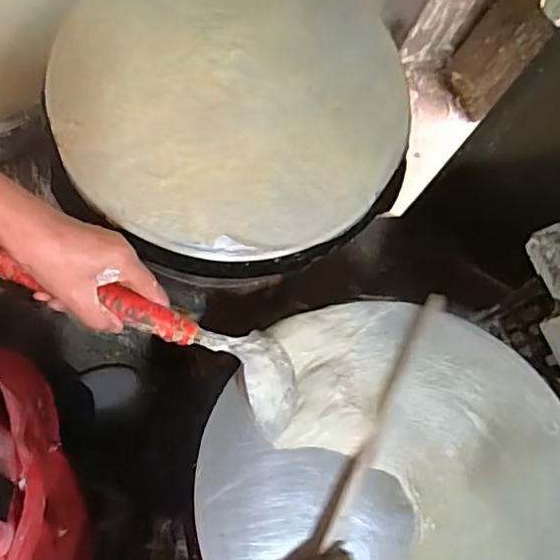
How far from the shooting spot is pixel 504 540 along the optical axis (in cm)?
54.6

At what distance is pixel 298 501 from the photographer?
519 millimetres

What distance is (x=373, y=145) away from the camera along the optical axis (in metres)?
0.666

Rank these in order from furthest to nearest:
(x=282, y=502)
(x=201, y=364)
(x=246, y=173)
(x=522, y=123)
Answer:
(x=201, y=364), (x=522, y=123), (x=246, y=173), (x=282, y=502)

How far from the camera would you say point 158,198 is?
1.965ft

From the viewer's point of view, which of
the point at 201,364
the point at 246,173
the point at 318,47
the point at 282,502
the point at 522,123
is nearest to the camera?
the point at 282,502

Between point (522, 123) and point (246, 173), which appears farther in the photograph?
point (522, 123)

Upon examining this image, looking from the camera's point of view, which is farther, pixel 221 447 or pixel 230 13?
pixel 230 13

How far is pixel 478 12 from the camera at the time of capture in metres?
1.701

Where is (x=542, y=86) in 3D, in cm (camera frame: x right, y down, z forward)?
(46.7, -34.2, 116.7)

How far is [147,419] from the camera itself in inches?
53.11

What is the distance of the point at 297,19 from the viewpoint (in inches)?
26.75

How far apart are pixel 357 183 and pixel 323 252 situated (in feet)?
0.270

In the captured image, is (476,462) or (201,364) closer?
(476,462)

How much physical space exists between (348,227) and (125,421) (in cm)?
91.8

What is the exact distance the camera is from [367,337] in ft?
1.981

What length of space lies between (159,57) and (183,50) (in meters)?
0.027

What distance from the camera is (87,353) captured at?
1399 mm

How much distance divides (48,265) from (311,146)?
13.27 inches

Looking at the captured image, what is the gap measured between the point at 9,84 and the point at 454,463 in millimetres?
864

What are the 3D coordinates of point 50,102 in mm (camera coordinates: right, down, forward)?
(-245, -185, 602)

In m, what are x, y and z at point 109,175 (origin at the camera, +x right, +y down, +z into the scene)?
(-0.180, -0.107, 0.593)

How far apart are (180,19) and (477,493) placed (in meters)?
0.587
